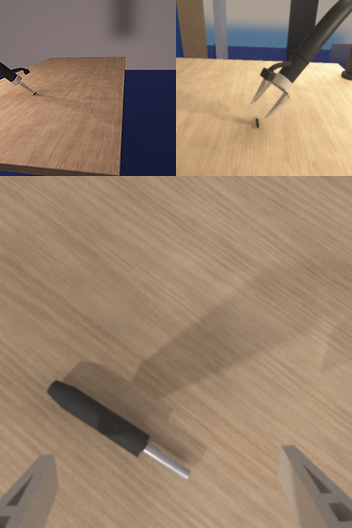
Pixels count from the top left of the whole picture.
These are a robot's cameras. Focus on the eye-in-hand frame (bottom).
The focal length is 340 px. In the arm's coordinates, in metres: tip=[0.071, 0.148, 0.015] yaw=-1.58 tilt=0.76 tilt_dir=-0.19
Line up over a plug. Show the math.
Plug: at (112, 426)
Going straight down, the gripper lands at: (156, 470)
Error right in the image ≈ -0.016 m
Error up in the image ≈ 0.013 m
Image right, in the arm's axes = (cos(yaw), sin(yaw)) = (cos(-1.58), sin(-1.58)) = (-0.009, -1.000)
Image up, in the arm's axes = (-sin(yaw), cos(yaw)) = (1.000, -0.009)
Move = error right * image right + error up * image up = -0.016 * (-0.009, -1.000) + 0.013 * (1.000, -0.009) = (0.013, 0.016) m
Goal = tip + move = (0.071, 0.148) + (0.013, 0.016) = (0.084, 0.164) m
Distance to move = sqrt(0.013^2 + 0.016^2) = 0.021 m
Already lined up (within 0.02 m)? 0.021 >= 0.02, so no
